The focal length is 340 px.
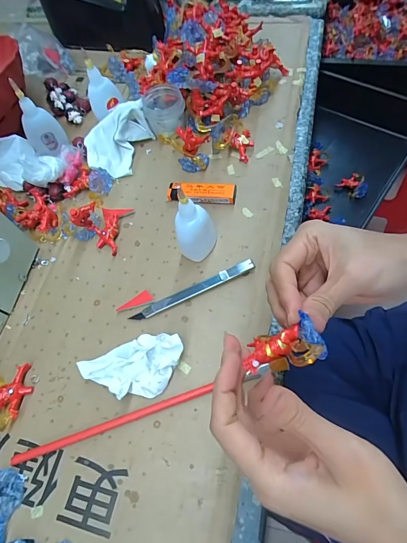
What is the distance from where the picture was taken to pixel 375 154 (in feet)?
2.465

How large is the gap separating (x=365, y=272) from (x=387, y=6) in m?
0.940

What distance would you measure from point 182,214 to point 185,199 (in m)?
0.018

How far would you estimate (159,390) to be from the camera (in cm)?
31.1

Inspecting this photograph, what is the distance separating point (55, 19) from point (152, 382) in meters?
0.644

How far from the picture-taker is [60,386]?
333 millimetres

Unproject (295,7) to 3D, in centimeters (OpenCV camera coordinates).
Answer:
(15.7, -45.1, 58.1)

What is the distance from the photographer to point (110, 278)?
38.1cm

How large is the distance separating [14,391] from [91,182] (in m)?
0.244

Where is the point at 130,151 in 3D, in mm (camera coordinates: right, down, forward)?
(-97, -161, 454)

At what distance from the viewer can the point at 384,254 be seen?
0.754ft

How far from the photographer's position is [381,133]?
0.762 metres

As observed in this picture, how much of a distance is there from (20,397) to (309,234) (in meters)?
0.303

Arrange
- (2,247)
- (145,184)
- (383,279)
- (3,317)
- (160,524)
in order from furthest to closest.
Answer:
(145,184), (3,317), (2,247), (160,524), (383,279)

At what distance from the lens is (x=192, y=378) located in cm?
32.0

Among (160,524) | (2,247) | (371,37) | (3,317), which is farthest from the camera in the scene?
(371,37)

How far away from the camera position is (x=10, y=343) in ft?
1.191

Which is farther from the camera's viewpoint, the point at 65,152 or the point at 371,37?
the point at 371,37

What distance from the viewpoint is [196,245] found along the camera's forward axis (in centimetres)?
35.0

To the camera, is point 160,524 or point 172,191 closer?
point 160,524

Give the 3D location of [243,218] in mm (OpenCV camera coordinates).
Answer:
(46, -61, 391)

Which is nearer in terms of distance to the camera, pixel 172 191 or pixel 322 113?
pixel 172 191

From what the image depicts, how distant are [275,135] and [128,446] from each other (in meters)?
0.392
